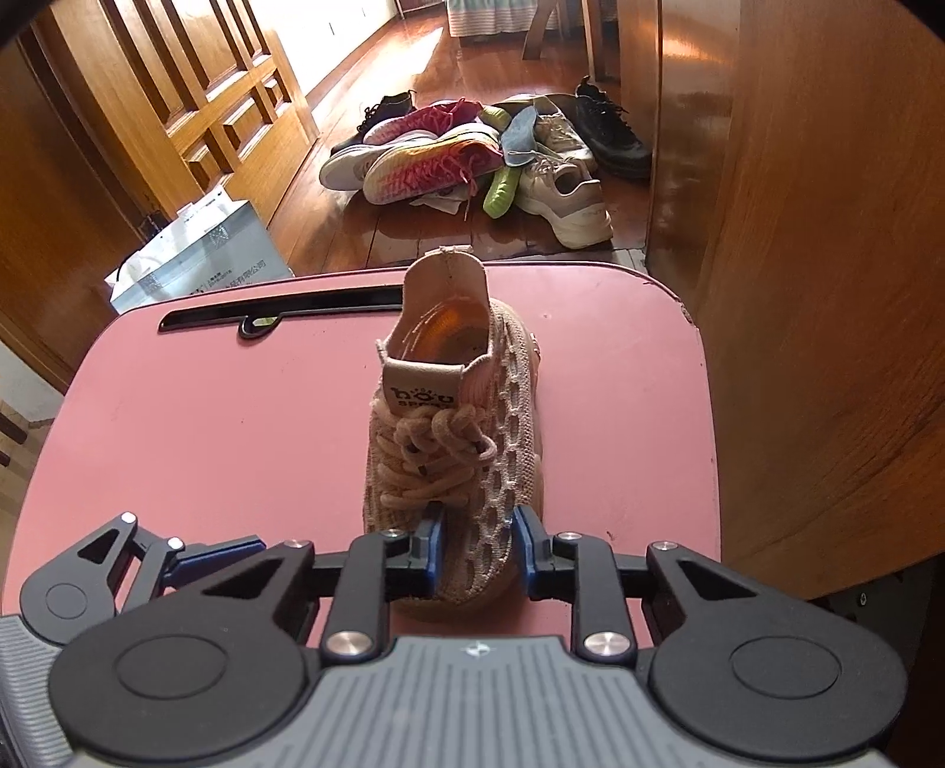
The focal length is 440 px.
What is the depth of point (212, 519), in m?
0.22
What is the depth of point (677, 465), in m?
0.19
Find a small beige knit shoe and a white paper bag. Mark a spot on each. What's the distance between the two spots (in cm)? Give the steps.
Small beige knit shoe: pixel (454, 430), depth: about 13.2 cm
White paper bag: pixel (218, 244), depth: about 42.5 cm
Gap in the image plane: about 35.6 cm
Depth gap = 42.5 - 13.2 = 29.3 cm
Distance = sqrt(gap in the image plane^2 + depth gap^2) = sqrt(35.6^2 + 29.3^2) = 46.1 cm
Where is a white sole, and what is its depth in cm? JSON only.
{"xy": [585, 227], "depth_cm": 60.9}
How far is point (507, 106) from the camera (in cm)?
82.9
